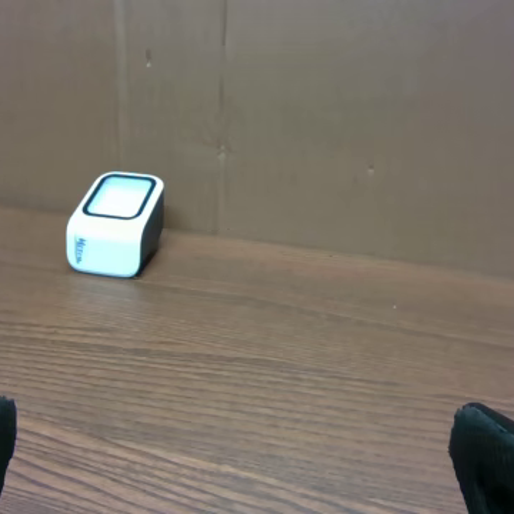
Is the small white box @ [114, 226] sitting left or right of the fingertips?
Left.

